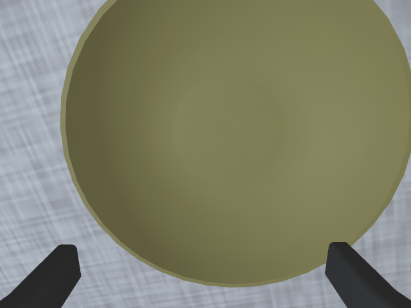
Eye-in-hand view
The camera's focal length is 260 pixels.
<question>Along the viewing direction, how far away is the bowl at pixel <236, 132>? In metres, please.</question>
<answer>0.181 metres</answer>
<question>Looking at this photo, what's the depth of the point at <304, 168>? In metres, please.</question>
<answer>0.180 metres</answer>
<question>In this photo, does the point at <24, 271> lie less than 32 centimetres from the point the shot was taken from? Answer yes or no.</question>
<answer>yes</answer>
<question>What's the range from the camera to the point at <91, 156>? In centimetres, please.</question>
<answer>16.0 centimetres</answer>
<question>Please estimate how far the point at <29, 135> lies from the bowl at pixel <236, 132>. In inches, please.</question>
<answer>6.2 inches</answer>
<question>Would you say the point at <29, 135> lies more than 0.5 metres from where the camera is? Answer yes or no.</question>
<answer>no</answer>
